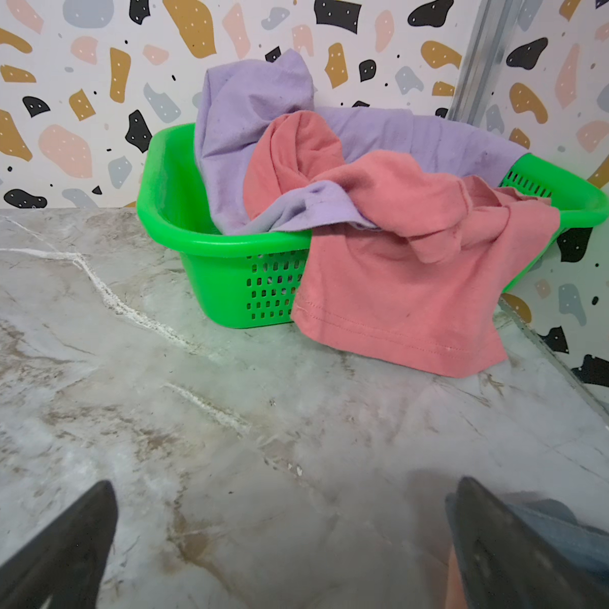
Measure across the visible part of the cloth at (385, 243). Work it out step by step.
Physical size: about 11.5 cm
Endpoints: (345, 350), (416, 161)
Apparent size = sqrt((416 - 345)^2 + (350 - 161)^2) = 202 px
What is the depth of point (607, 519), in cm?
18.4
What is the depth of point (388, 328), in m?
0.240
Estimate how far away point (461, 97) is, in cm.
42.6
